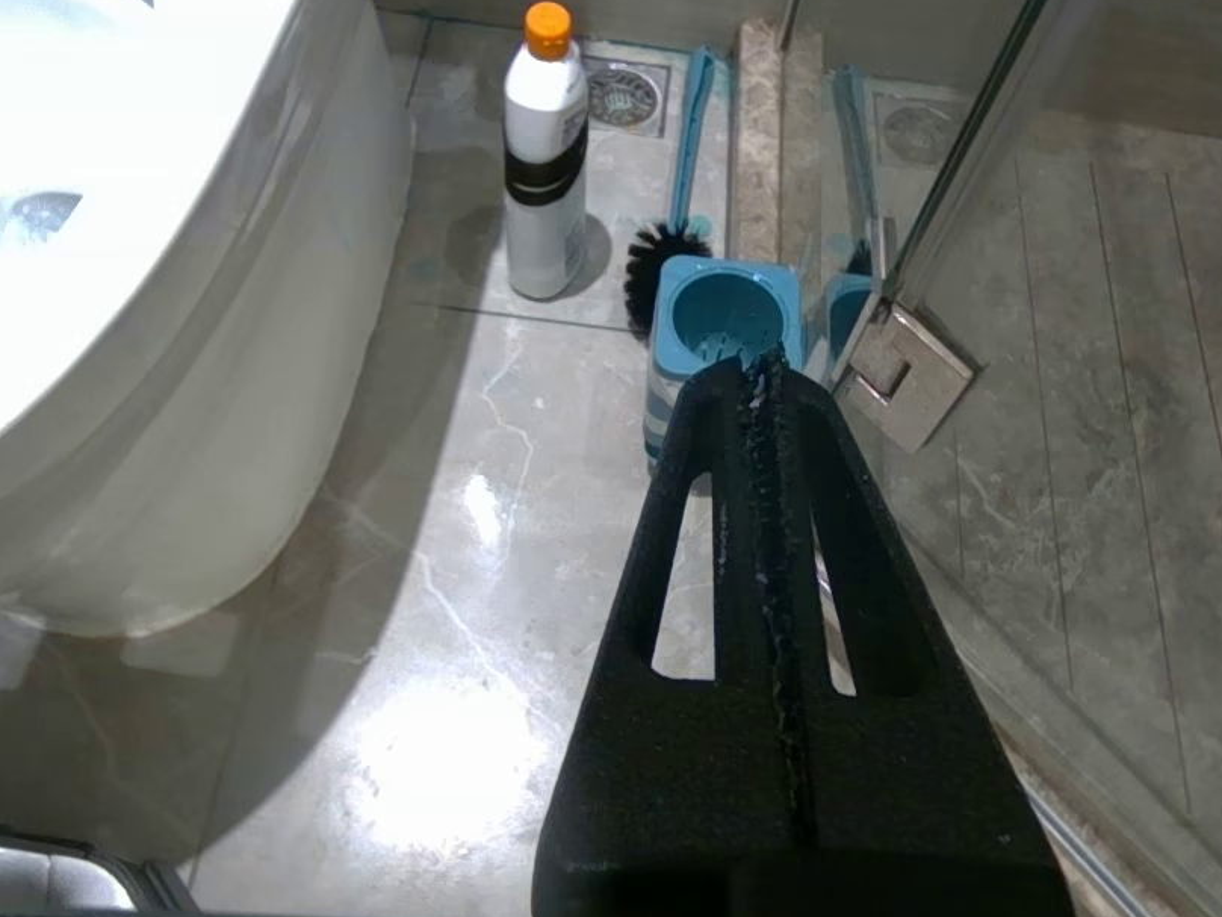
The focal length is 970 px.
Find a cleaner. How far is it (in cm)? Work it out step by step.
Pixel: (545, 152)
Opposite edges: (504, 150), (586, 150)
Span in the image = 586 − 504 = 82 px
True span ≈ 6.2 cm
Depth = focal length × true span ÷ span in the image = 970 × 6.2 ÷ 82 = 73.3 cm
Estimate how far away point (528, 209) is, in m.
0.771
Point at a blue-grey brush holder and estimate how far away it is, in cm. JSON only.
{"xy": [726, 326], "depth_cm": 72.7}
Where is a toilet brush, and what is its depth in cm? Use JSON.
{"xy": [675, 198], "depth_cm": 91.9}
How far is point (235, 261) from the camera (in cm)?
45.1
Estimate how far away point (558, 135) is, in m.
0.716
